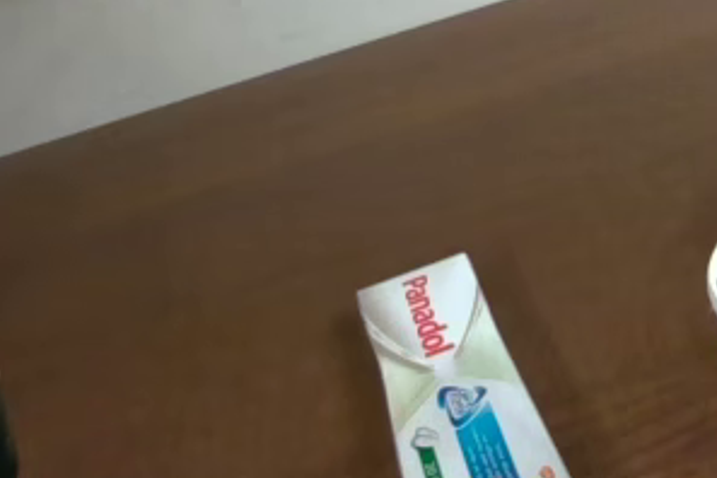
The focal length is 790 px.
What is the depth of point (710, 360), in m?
0.292
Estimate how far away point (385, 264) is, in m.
0.393
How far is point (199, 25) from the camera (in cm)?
61.0
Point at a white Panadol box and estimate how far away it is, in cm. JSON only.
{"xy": [484, 474], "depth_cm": 24.7}
